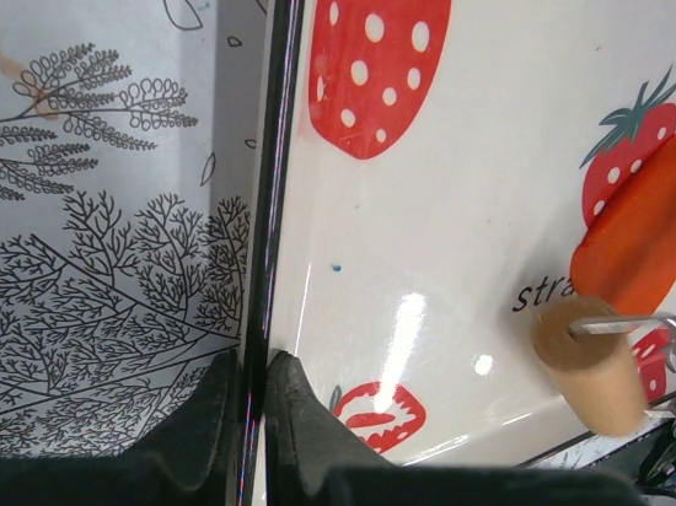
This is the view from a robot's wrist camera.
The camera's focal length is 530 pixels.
Prompt: To tow the printed strawberry at 648,143 toward the nearer side edge of the picture, do you pull it left?
Response: no

Prompt: If the gripper moved sideways into the printed strawberry at 648,143, which side of the gripper, right or left, would lead into the contact, as the camera sees it?
Response: right

